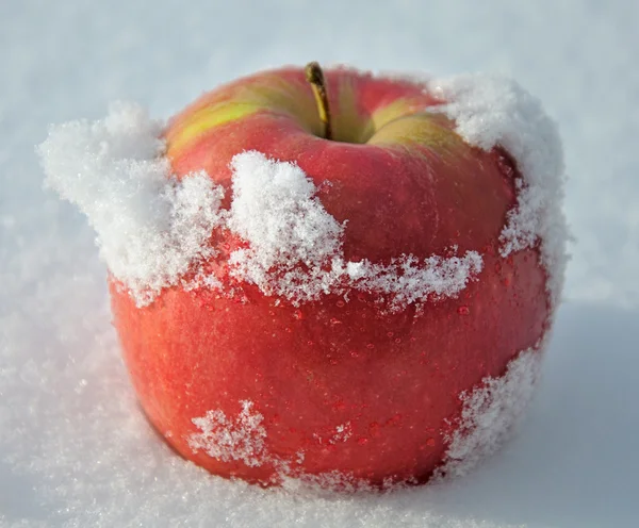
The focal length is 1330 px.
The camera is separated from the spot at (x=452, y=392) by 23 centimetres.
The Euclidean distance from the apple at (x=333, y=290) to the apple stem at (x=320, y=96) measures 4 centimetres.
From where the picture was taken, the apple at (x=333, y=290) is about 22 centimetres away.
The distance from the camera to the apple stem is 24 centimetres.
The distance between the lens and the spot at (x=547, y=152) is 25 centimetres.
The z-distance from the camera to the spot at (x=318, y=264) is 22 centimetres.
